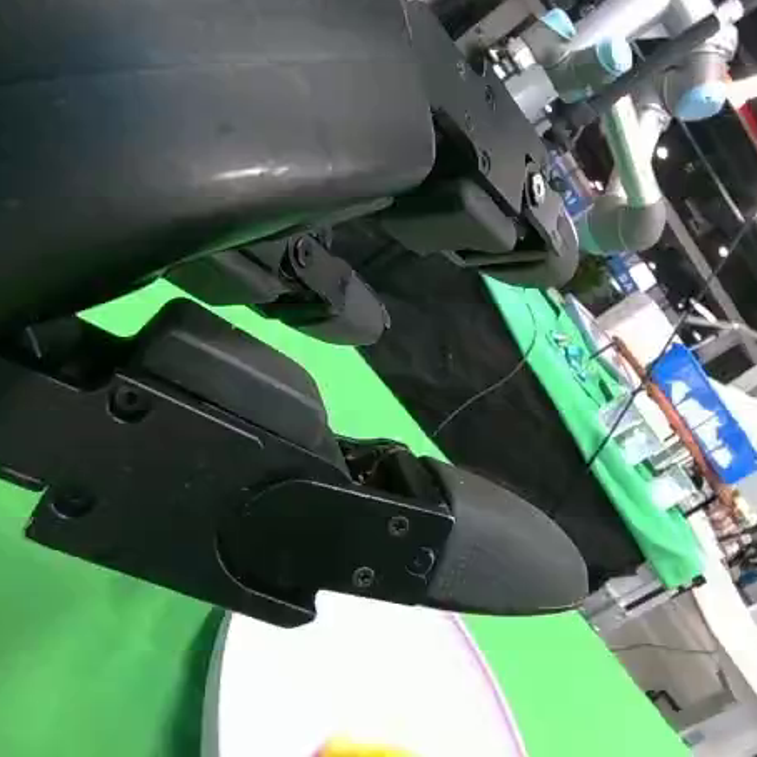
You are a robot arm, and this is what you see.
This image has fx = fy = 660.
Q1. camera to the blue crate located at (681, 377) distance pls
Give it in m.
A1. 1.034 m.

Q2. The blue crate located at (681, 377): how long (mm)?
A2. 224 mm.

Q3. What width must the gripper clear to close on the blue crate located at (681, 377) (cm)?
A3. 6.3 cm.

